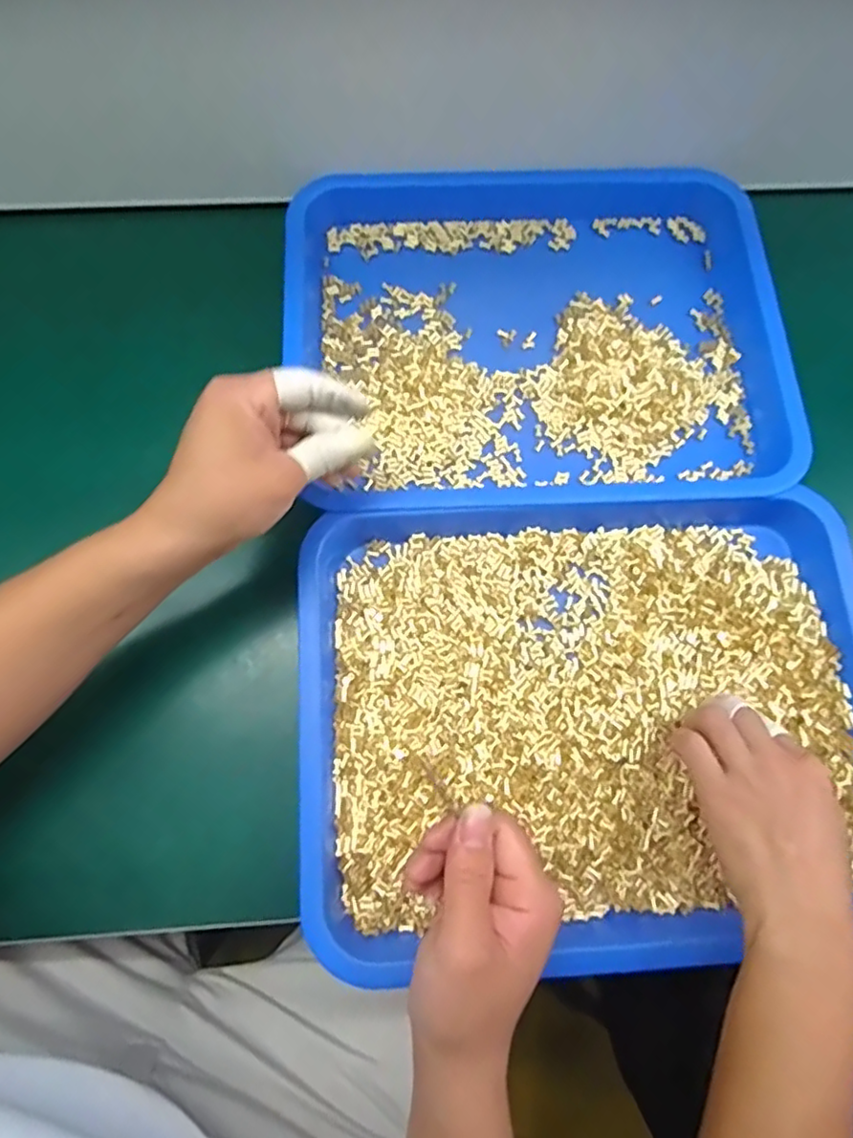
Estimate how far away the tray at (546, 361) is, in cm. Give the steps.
Endpoints: (284, 352), (787, 333)
Physical size ≈ 39.9 cm
Apparent size = √((787 − 284)² + (352 − 333)²) = 503 px
Focal length ≈ 610 px
Distance = focal length × physical size ÷ apparent size = 610 × 39.9 ÷ 503 = 48.4 cm
